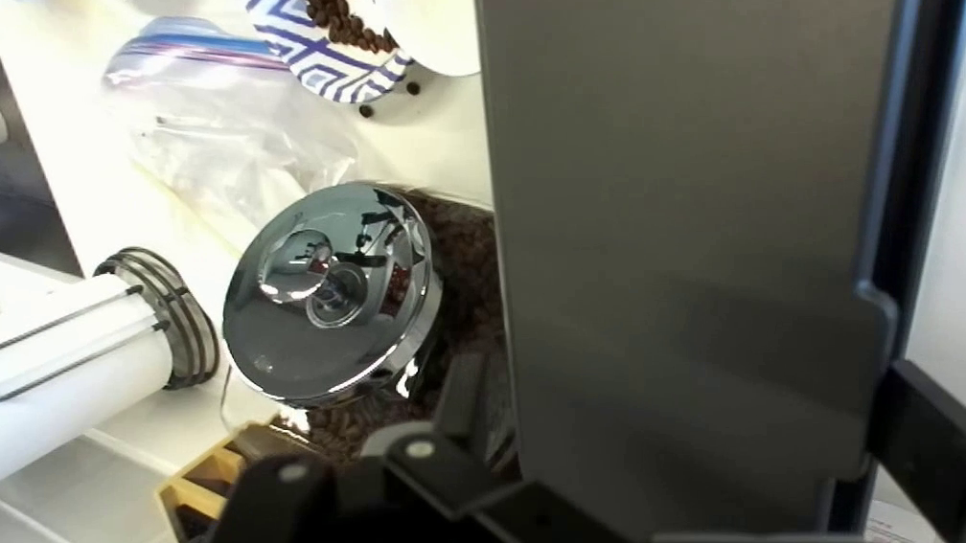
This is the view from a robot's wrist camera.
(1) Between the lid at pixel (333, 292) and the image centre, which has the smaller pixel x-coordinate, the centre or the object?
Solution: the object
(2) Suppose the image is mirrored across its horizontal midline. Is the lid then right or left of centre?
Solution: left
